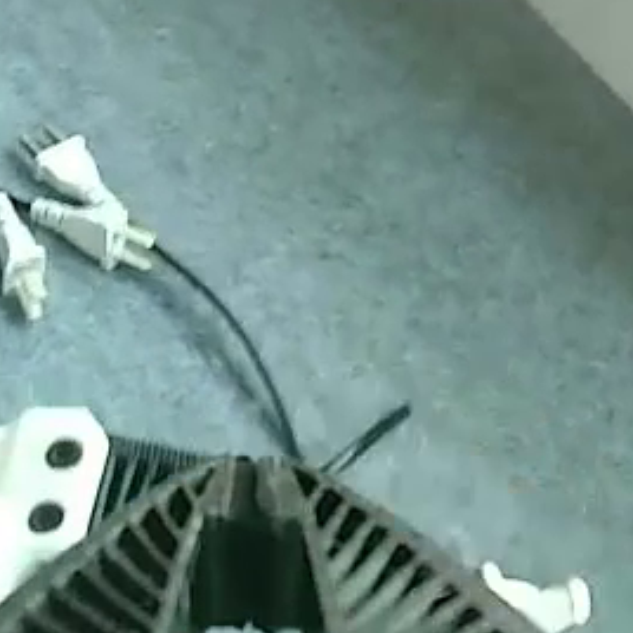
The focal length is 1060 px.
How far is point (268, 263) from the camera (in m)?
0.443
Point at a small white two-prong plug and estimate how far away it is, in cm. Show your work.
Position in the image: (22, 256)
Opposite edges: (12, 204), (31, 320)
Size in pixels = √((31 - 12)² + (320 - 204)²) = 118 px
Real size ≈ 4.6 cm
Depth = focal length · real size / size in pixels = 1060 · 4.6 / 118 = 41.3 cm
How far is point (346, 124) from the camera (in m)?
0.504
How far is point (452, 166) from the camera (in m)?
0.509
